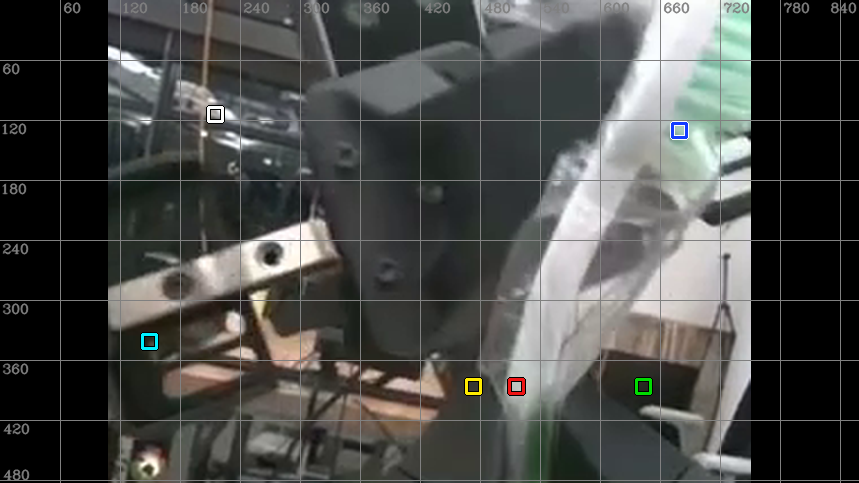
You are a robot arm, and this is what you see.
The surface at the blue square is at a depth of 9.2 centimetres.
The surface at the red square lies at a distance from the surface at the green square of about 536.7 centimetres.
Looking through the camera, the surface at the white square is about 449.7 centimetres away.
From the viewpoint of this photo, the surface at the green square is 514.2 centimetres away.
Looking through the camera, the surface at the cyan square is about 15.3 centimetres away.
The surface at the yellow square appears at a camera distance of 9.9 centimetres.
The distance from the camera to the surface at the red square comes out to 9.5 centimetres.
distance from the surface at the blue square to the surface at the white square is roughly 465.6 centimetres
